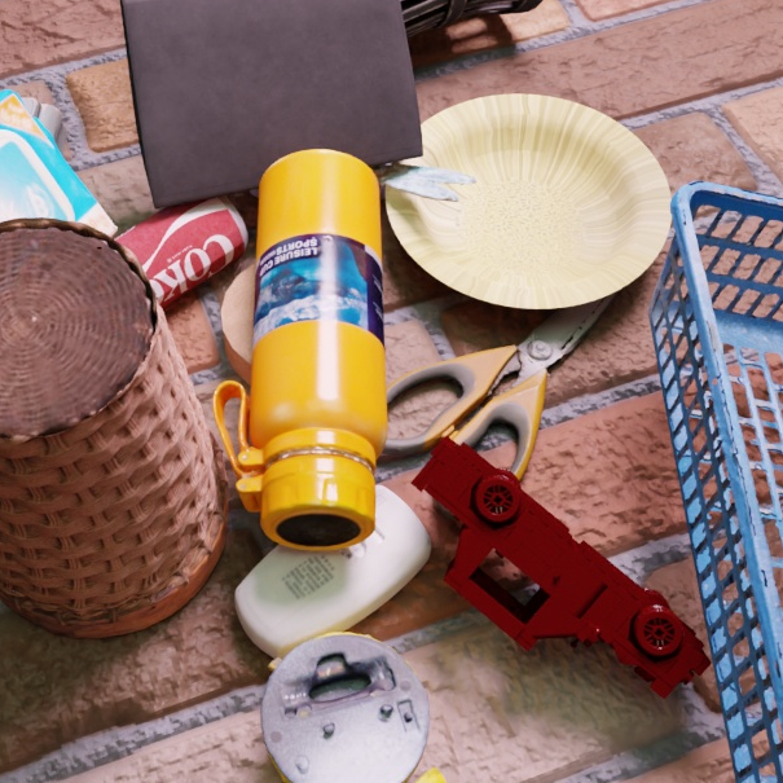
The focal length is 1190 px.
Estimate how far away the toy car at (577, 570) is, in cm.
62.4
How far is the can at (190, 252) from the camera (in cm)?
76.6
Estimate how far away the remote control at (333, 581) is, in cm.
65.6
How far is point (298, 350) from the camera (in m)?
0.644
